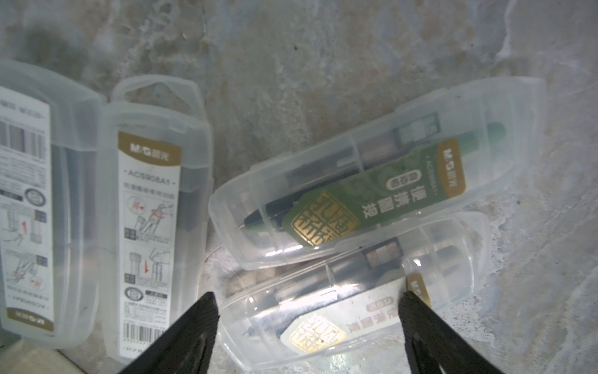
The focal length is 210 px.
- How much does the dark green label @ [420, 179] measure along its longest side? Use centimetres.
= 7.4
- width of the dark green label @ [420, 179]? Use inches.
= 0.9
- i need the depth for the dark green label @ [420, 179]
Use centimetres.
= 8.2
